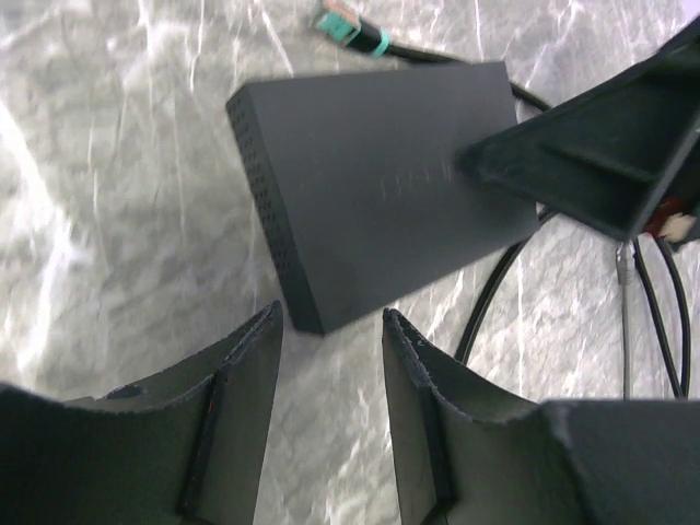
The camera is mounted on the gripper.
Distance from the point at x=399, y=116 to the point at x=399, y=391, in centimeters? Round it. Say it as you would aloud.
thirteen centimetres
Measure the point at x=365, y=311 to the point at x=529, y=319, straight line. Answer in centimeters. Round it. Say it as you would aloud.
sixteen centimetres
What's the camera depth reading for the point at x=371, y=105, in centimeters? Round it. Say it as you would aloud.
eighteen centimetres
